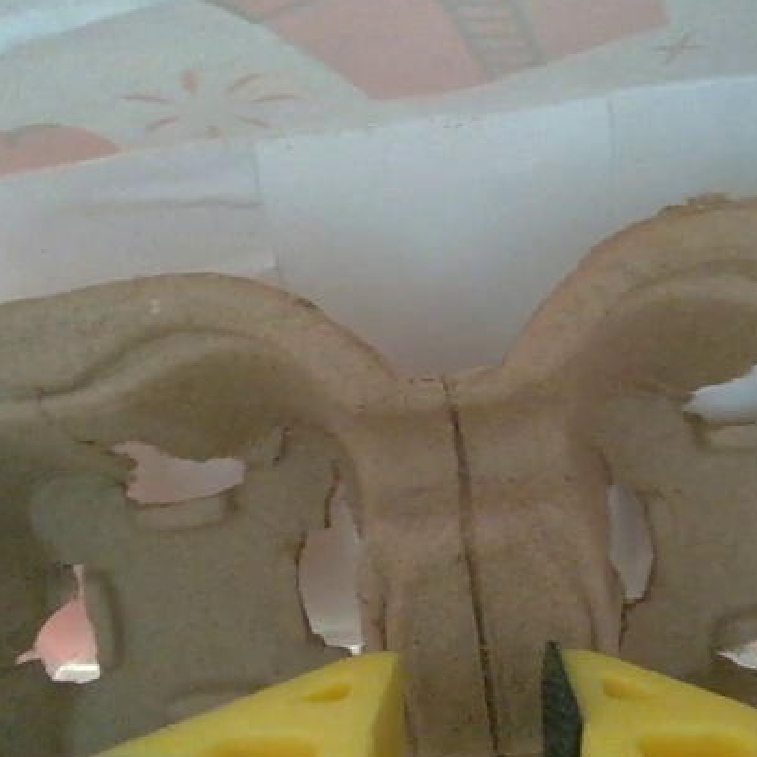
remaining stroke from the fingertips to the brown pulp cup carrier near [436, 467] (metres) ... 0.012
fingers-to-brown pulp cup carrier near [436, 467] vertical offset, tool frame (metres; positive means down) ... -0.026
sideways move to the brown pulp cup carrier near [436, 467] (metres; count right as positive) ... -0.005
